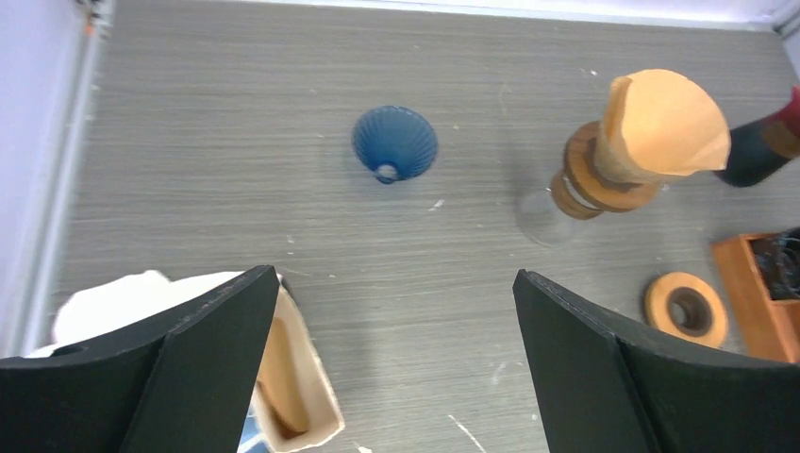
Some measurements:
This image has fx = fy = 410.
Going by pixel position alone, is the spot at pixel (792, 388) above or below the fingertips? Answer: Below.
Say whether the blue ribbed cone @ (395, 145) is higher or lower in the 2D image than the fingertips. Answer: Higher.
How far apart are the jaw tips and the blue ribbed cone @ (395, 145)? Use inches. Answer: About 14.2 in.
